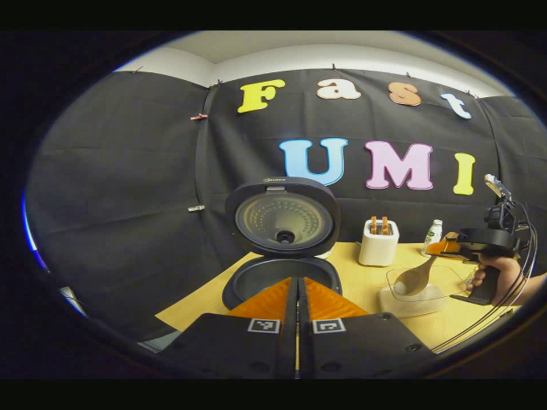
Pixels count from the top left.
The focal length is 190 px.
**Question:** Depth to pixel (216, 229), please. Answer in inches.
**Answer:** About 46 in.

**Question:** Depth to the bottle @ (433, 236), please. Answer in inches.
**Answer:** About 20 in.

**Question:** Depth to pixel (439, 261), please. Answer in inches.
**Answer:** About 18 in.

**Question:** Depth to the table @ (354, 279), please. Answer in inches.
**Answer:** About 20 in.

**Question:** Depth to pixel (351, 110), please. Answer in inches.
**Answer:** About 29 in.

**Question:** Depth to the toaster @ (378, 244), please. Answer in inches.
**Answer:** About 21 in.

